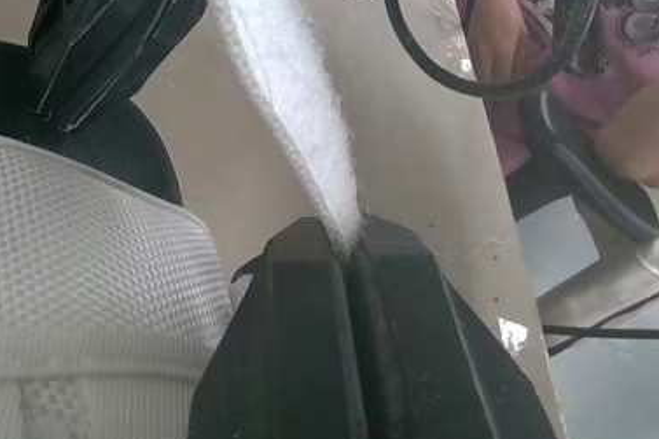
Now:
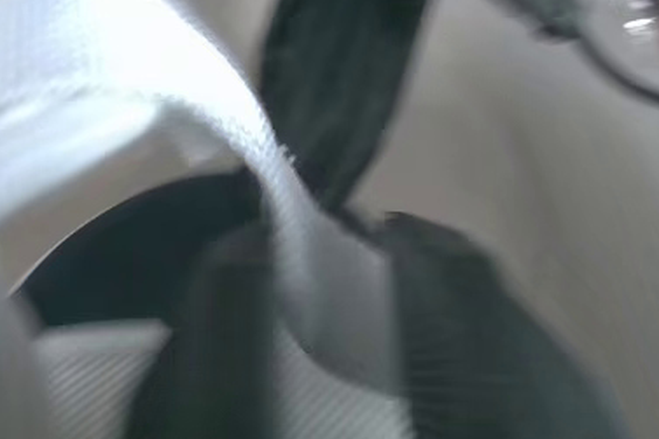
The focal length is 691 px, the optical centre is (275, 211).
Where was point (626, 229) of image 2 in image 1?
[410, 200]
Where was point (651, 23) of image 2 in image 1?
[464, 35]
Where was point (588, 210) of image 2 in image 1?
[378, 175]
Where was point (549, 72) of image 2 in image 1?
[365, 49]
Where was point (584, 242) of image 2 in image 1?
[369, 201]
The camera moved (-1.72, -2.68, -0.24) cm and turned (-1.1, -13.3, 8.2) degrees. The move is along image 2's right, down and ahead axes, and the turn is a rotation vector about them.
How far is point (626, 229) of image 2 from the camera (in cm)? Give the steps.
Match in image 1: (410, 200)
Lens distortion: small
Without the rotation = (410, 200) rotated by (1.1, 13.3, -8.2) degrees = (583, 153)
Disparity in y = 153 − 229 = -76 px
Pixels from centre = 153 − 211 = -58 px
Depth = (focal length × move down − pixels from centre × move ahead) ÷ disparity = (691 × (-2.68) − (-58) × (-0.24)) ÷ (-76) = (-1851.88 − 13.92) ÷ (-76) = -1865.8 ÷ (-76) = 24.6 cm
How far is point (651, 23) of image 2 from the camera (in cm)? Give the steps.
Match in image 1: (464, 35)
Lens distortion: small
Without the rotation = (464, 35) rotated by (1.1, 13.3, -8.2) degrees = (621, -36)
Disparity in y = -36 − 23 = -59 px
Pixels from centre = -36 − 211 = -247 px
Depth = (focal length × move down − pixels from centre × move ahead) ÷ disparity = (691 × (-2.68) − (-247) × (-0.24)) ÷ (-59) = (-1851.88 − 59.28) ÷ (-59) = -1911.16 ÷ (-59) = 32.4 cm
